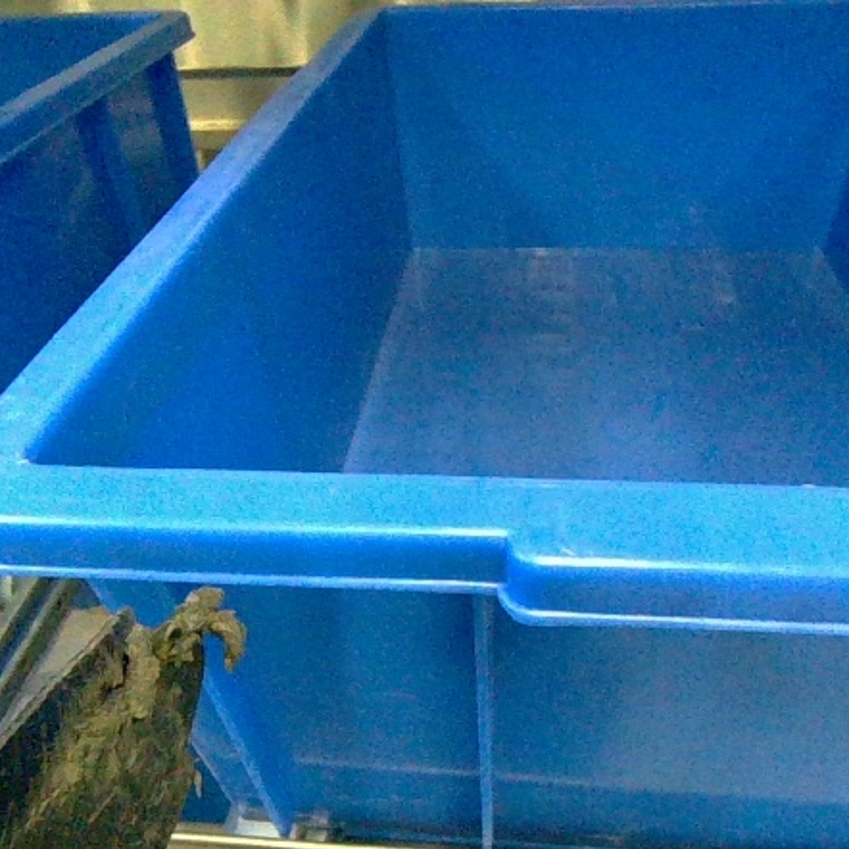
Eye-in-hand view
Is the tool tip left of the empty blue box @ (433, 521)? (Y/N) N
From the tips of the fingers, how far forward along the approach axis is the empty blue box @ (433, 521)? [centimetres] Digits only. 3.4
